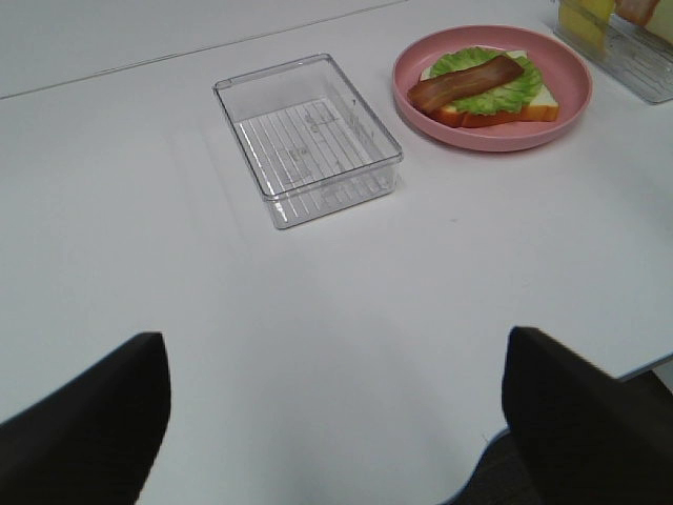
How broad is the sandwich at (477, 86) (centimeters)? My estimate is 14.0 centimeters.
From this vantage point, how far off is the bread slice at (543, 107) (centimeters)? Somewhere near 53.5 centimeters.
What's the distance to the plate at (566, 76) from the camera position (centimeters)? Roughly 57.5 centimeters from the viewpoint.
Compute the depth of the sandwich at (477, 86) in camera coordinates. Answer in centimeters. Roughly 54.5 centimeters.
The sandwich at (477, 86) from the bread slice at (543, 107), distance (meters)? The distance is about 0.069 meters.
